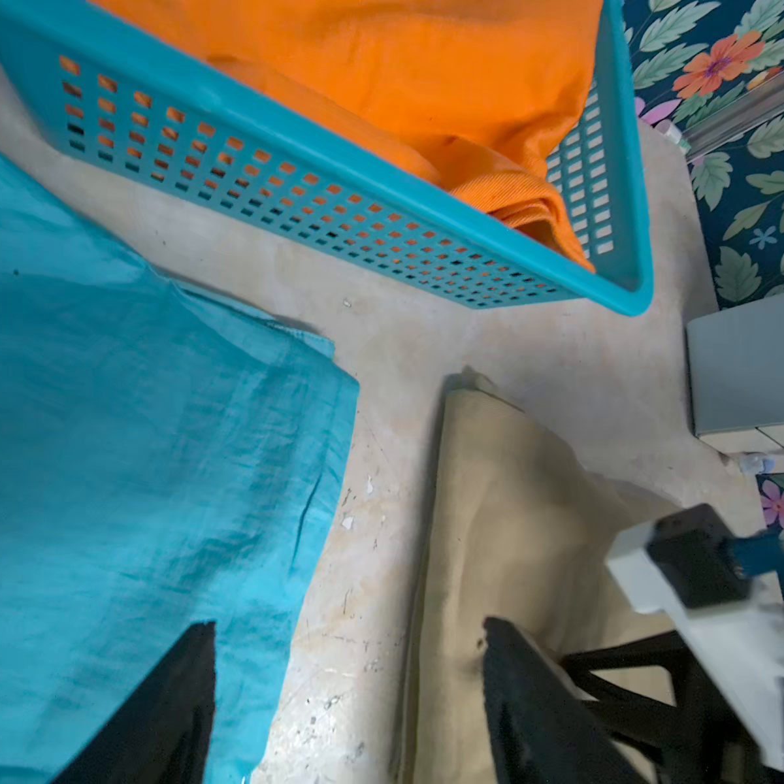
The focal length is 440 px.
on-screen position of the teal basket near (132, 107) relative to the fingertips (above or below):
above
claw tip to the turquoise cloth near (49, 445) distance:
135 millimeters
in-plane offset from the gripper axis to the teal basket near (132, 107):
left: 78 millimeters, up: 101 millimeters
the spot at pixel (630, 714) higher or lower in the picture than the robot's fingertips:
lower
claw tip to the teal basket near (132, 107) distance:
168 millimeters
